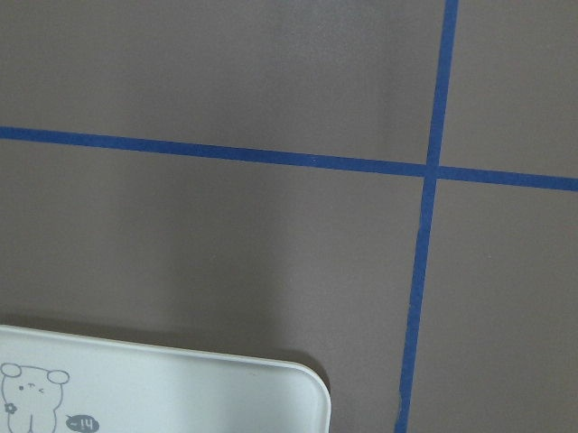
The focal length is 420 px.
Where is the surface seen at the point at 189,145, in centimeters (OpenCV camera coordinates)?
(-8.1, -5.6, 33.6)

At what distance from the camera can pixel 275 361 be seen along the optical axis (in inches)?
13.30

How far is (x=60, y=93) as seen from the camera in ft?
1.11

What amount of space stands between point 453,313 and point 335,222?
121 mm

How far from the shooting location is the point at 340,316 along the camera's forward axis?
1.115 ft

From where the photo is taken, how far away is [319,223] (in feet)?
1.10

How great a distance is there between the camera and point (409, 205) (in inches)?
13.07

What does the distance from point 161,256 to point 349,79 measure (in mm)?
208

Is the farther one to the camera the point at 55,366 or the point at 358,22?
the point at 55,366

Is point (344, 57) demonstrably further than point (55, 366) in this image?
No

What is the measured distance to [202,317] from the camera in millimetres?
344

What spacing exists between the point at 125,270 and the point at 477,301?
28.8cm

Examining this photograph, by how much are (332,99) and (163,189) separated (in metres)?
0.15

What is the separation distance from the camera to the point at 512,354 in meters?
0.34

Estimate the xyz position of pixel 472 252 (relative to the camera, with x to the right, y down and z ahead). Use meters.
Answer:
(0.146, 0.030, 0.332)

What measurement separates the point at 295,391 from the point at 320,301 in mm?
77

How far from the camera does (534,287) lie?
0.33 meters

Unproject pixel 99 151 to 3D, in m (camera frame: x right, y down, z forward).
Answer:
(-0.154, -0.052, 0.339)

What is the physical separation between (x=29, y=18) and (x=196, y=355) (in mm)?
305

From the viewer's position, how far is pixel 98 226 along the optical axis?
0.34 meters
